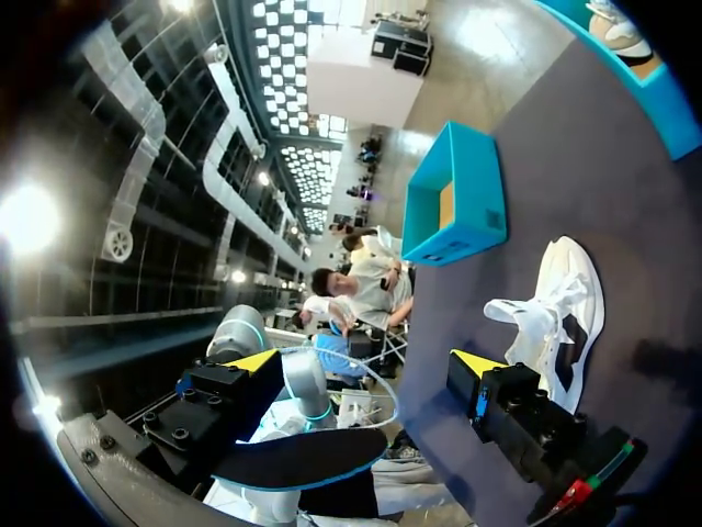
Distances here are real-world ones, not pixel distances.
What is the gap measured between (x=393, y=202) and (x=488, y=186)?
15.418 feet

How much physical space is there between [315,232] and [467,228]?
732.0 cm

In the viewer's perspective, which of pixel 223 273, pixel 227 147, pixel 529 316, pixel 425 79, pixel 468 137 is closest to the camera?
pixel 529 316

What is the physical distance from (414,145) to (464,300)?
14.233 ft

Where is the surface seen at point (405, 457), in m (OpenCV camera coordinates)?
(0.409, 1.978, 1.823)

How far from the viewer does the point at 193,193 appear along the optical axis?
4095 mm

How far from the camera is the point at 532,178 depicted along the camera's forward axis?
351 mm

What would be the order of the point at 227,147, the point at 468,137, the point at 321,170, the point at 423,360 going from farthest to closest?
1. the point at 321,170
2. the point at 227,147
3. the point at 423,360
4. the point at 468,137

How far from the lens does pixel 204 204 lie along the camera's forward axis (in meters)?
4.616

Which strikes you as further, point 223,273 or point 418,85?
point 223,273

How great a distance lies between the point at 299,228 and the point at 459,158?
7.512 meters

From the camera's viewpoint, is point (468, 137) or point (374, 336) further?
point (374, 336)

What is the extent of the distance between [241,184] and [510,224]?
719.1cm

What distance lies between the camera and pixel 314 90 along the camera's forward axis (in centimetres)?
431.4

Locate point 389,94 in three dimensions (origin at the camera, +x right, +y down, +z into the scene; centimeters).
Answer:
(54.9, -410.0, 427.0)

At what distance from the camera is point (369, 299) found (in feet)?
5.513

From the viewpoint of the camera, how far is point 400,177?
15.281 ft

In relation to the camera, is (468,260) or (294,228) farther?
(294,228)

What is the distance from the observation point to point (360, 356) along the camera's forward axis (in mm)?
2646

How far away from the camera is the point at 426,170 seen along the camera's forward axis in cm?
69.7

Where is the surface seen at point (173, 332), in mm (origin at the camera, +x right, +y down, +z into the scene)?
(-4596, 1484, 3935)

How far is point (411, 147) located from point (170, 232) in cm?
547.7

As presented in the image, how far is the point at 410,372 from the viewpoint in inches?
33.80
